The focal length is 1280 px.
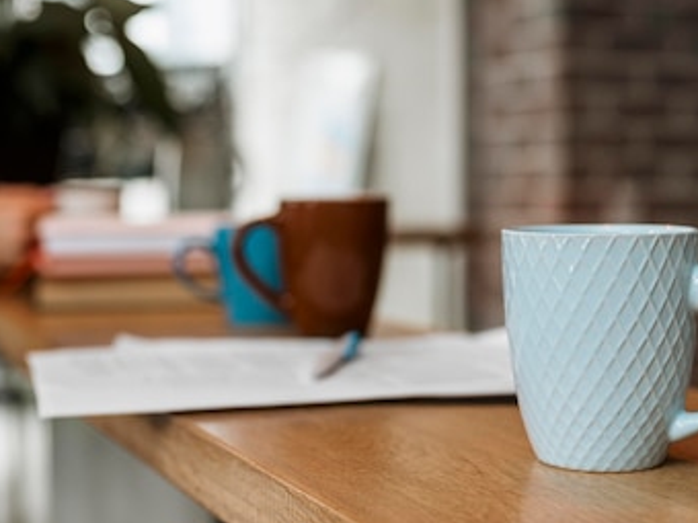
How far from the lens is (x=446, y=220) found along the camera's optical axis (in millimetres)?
3402

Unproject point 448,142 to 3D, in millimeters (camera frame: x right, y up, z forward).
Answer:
(261, 313, 3394)

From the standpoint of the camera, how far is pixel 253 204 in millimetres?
4679

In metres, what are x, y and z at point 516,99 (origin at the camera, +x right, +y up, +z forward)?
(0.41, 0.39, 3.15)

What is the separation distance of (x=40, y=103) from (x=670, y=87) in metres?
1.50

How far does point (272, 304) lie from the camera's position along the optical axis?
3.35 feet

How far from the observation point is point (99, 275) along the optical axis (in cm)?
142

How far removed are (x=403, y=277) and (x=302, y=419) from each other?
300 cm

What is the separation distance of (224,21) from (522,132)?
416cm

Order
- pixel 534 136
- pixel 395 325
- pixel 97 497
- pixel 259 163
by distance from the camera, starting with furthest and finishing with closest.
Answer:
1. pixel 259 163
2. pixel 534 136
3. pixel 97 497
4. pixel 395 325

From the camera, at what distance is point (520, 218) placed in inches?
124

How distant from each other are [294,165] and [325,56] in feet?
1.19

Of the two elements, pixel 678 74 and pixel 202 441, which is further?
pixel 678 74

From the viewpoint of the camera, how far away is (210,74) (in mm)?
4630

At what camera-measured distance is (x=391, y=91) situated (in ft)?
12.3

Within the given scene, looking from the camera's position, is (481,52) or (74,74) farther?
(481,52)

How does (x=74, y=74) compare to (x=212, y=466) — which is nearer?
(x=212, y=466)

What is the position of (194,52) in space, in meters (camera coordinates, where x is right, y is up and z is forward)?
(-0.84, 1.14, 6.94)

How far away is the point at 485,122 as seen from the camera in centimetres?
329

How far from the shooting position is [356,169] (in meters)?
3.80

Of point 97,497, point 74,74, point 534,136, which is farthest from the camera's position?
point 534,136

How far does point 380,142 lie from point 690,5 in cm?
103

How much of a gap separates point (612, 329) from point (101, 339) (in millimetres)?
638
